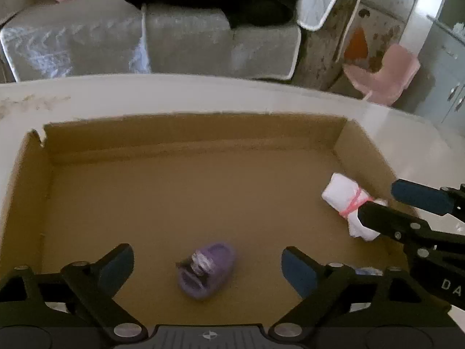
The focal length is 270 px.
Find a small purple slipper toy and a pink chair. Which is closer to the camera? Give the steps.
Small purple slipper toy: at (210, 273), depth ≈ 16.9 cm
Pink chair: at (384, 75), depth ≈ 107.6 cm
Comparison: 16.9 < 107.6
Closer: small purple slipper toy
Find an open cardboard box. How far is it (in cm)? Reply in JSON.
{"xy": [195, 119], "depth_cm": 24.0}
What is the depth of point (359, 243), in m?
0.22
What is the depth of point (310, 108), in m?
0.36
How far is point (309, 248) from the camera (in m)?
0.21
